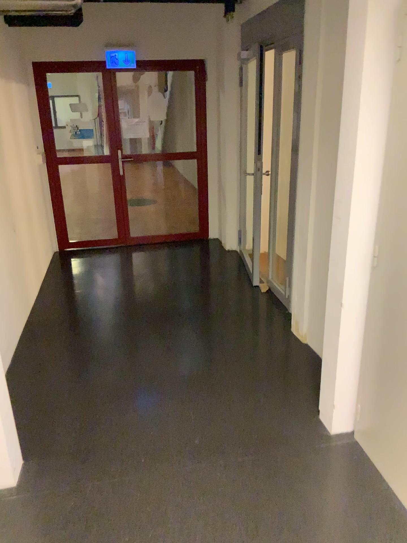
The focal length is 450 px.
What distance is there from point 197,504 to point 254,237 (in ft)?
9.64

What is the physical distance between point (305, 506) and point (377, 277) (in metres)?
1.00

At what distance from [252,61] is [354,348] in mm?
2998

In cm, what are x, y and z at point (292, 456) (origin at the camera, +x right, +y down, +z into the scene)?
(42, 90, 213)

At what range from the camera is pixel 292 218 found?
369cm

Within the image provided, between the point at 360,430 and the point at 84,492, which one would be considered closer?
the point at 84,492

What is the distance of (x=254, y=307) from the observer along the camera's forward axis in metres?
3.79

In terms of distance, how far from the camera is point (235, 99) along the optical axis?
465 cm

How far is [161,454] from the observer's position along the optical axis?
2166 mm

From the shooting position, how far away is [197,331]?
343 cm

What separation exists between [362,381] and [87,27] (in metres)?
3.92

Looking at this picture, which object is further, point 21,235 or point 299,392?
point 21,235

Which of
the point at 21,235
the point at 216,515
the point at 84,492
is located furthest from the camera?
the point at 21,235

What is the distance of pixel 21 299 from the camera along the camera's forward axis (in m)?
3.47

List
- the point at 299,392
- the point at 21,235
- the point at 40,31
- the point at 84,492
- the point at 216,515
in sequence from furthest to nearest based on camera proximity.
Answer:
the point at 40,31 → the point at 21,235 → the point at 299,392 → the point at 84,492 → the point at 216,515

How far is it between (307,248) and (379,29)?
1.50 meters

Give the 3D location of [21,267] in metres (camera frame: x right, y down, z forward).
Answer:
(-1.43, 0.01, 3.56)

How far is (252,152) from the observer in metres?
4.34

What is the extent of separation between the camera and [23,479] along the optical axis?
6.70 feet

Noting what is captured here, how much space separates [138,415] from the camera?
2.45 meters

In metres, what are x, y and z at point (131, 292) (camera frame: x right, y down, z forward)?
(-0.66, 0.25, 4.16)

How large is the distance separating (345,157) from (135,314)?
2.36m
